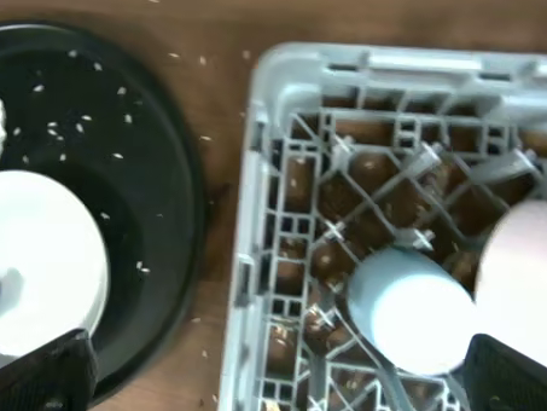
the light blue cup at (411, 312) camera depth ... 21.7 cm
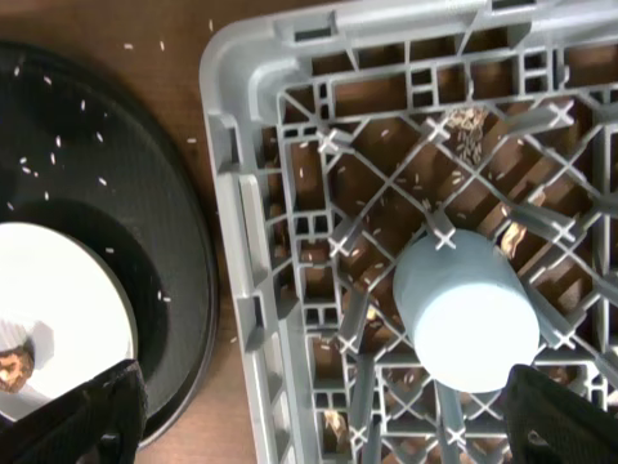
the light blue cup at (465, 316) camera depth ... 19.1 cm
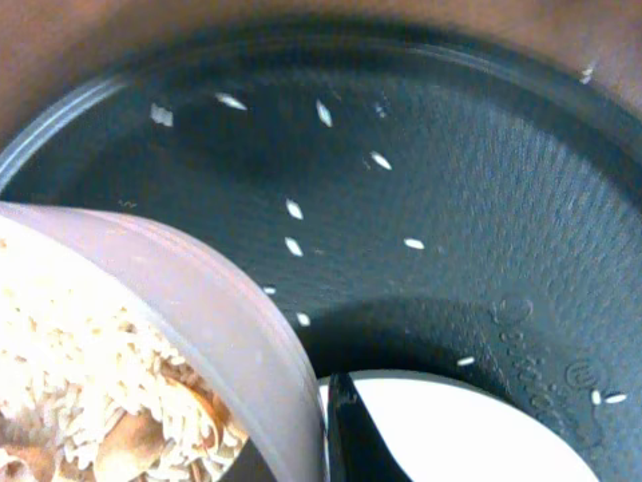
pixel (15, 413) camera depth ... 11.0 cm
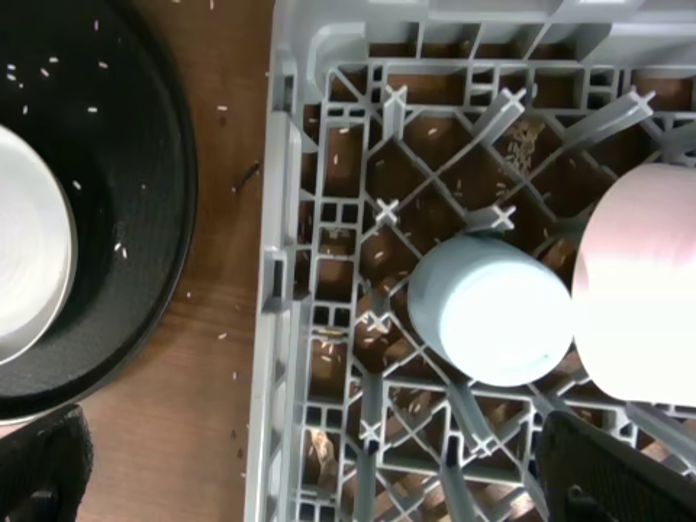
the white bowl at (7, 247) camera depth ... 33.7 cm
